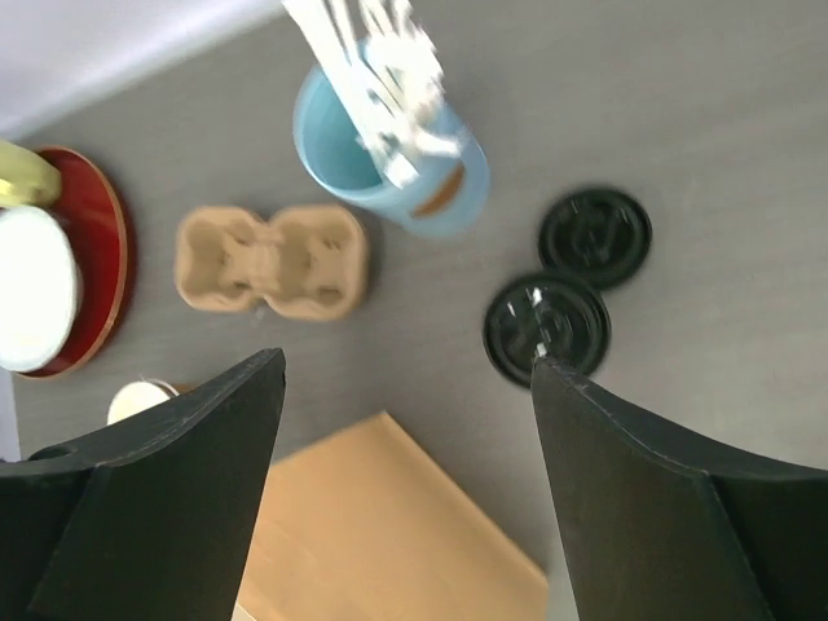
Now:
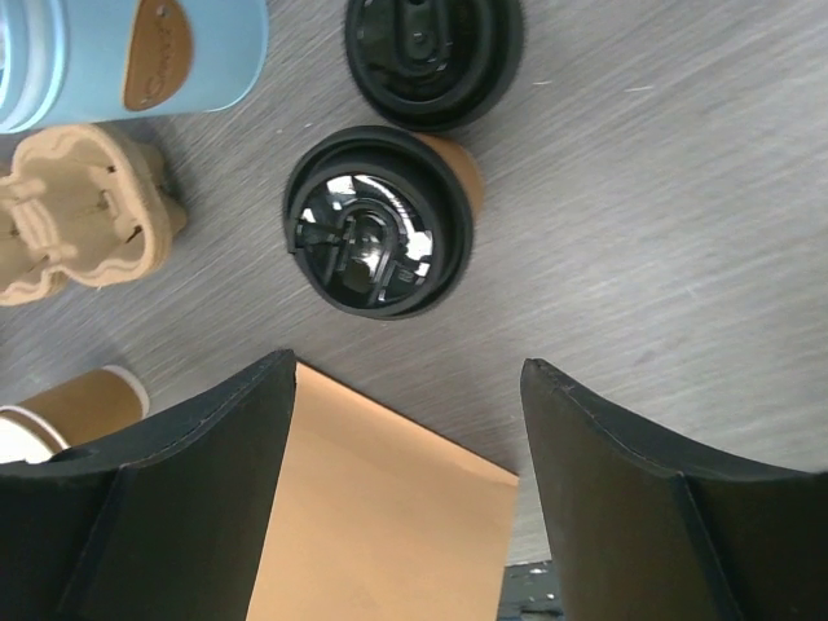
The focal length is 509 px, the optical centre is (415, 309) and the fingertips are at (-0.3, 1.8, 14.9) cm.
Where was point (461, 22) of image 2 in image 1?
[620, 239]
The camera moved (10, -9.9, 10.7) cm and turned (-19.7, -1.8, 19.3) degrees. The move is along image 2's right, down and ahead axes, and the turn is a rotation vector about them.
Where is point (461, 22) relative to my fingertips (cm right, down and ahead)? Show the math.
Same point in image 1: (620, 239)
Lens distortion: small
Corrected for the turn = (620, 239) rotated by (19.7, 1.8, -19.3) degrees = (597, -37)
Parallax in x = 597 − 461 = 136 px
Pixels from centre = 597 − 415 = 182 px
Depth = (focal length × move right − pixels from centre × move ahead) ÷ parallax = (509 × 10 − 182 × 10.7) ÷ 136 = (5090 − 1947.4) ÷ 136 = 3142.6 ÷ 136 = 23.1 cm
Right of the camera ≈ 2.1 cm
Down from the camera ≈ -13.2 cm
Offset = (right, down, depth) − fingertips = (2.1, -13.2, 23.1) − (-0.3, 1.8, 14.9) = (2.4, -15.0, 8.2) cm
Between the fingers? no
